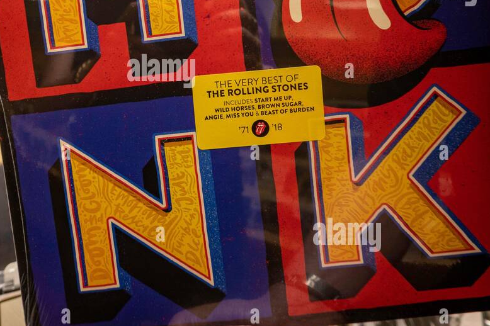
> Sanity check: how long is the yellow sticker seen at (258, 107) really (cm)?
8.6 centimetres
